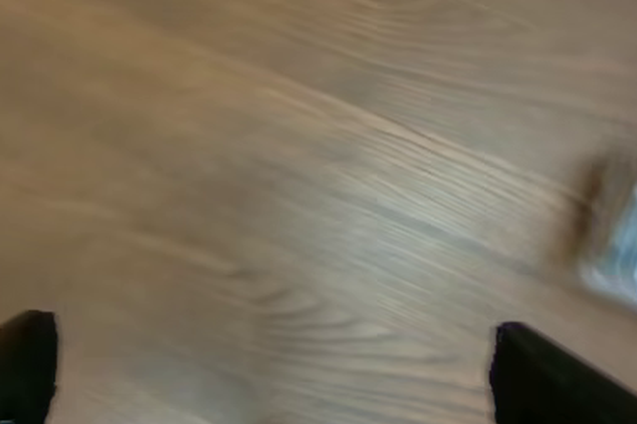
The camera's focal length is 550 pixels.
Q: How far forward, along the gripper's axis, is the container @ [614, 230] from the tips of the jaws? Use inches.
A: 10.2 inches
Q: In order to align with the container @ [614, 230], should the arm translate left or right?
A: Right
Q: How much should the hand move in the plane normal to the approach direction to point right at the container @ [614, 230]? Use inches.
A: Right by 9.9 inches / down by 6.1 inches
